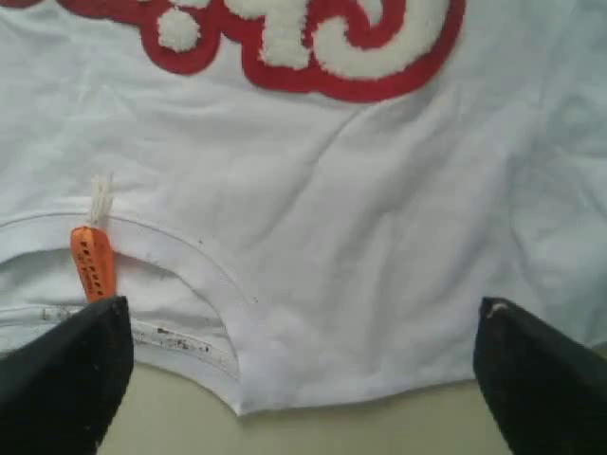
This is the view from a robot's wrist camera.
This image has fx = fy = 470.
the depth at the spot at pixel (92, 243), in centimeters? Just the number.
22.6
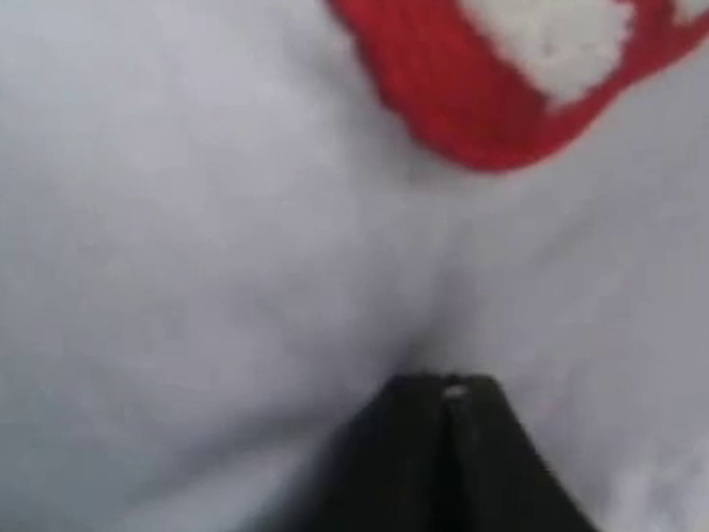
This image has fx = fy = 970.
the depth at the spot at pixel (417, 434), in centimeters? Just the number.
10.0
